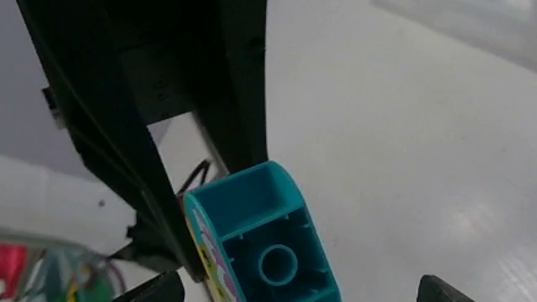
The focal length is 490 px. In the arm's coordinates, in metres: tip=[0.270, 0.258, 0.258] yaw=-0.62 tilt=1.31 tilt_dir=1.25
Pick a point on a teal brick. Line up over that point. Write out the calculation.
Teal brick: pixel (269, 258)
Going straight down, the gripper lands at: (333, 288)
Offset right in the picture ≈ -0.013 m
Offset up in the picture ≈ 0.009 m
Picture right, in the arm's axes = (cos(yaw), sin(yaw)) = (cos(-0.62), sin(-0.62)) = (0.814, -0.581)
Picture up, in the arm's axes = (-sin(yaw), cos(yaw)) = (0.581, 0.814)
Move = offset right × picture right + offset up × picture up = -0.013 × (0.814, -0.581) + 0.009 × (0.581, 0.814) = (-0.005, 0.015) m
New position = tip + move = (0.270, 0.258) + (-0.005, 0.015) = (0.265, 0.273) m
Length of the move = √((-0.005)² + 0.015²) = 0.016 m
Already lined up (within 0.02 m)? 0.016 < 0.02, so yes
